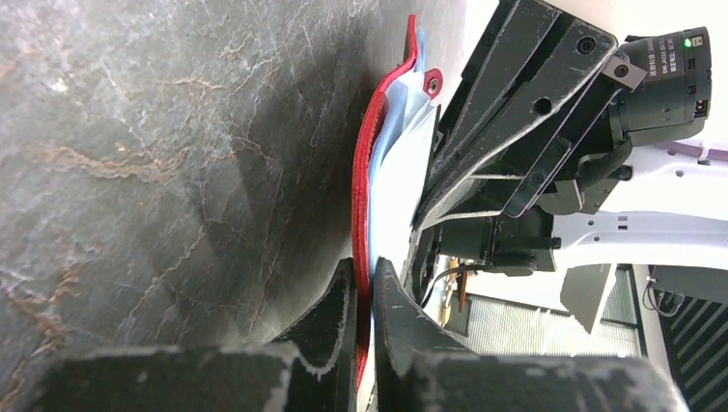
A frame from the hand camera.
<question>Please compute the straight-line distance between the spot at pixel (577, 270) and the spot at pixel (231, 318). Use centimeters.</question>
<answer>125.7 centimeters</answer>
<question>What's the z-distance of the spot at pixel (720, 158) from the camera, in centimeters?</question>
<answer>30.6 centimeters</answer>
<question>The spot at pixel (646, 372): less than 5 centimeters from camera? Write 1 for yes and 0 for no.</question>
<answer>1</answer>
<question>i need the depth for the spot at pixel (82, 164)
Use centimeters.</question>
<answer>6.9 centimeters</answer>
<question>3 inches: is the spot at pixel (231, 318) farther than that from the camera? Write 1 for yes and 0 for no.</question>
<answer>1</answer>
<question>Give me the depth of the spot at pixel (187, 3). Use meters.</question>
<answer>0.087 meters</answer>
